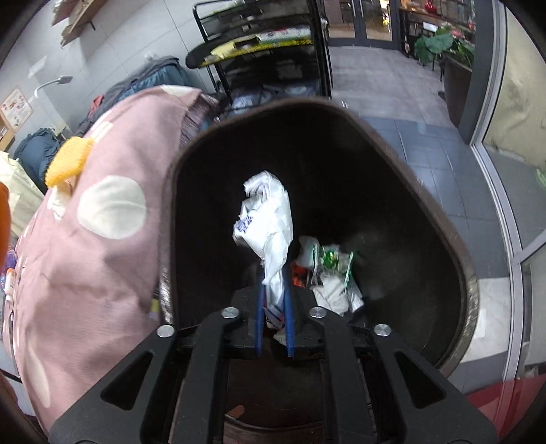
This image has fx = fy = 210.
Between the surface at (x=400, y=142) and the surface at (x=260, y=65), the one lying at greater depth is the surface at (x=400, y=142).
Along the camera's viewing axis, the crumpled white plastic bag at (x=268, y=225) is 4.4 inches out.
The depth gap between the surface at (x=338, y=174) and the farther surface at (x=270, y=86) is 13.9 inches.
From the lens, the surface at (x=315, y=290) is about 12.7 inches away.
